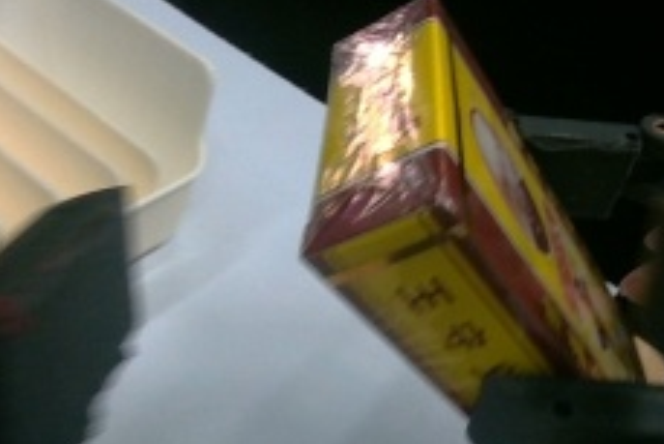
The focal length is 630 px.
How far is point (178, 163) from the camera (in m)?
0.317
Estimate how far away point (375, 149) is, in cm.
9.4
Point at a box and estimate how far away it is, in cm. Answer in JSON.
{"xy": [439, 242], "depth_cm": 8.3}
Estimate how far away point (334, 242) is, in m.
0.085
